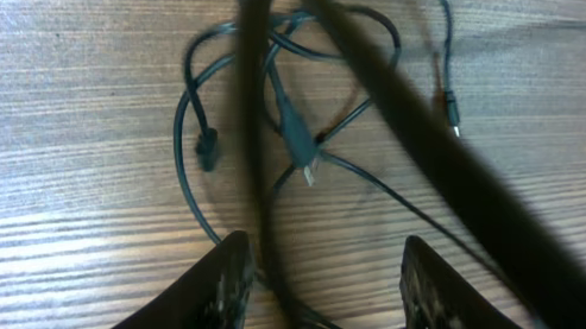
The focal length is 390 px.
remaining end effector advance to the small plug seen at 207,146? (Unit: centimeters) Number only.
Answer: 10
Sighting down the gripper, is the small plug seen at 207,146 within 4 cm of that line? Yes or no?
Answer: no
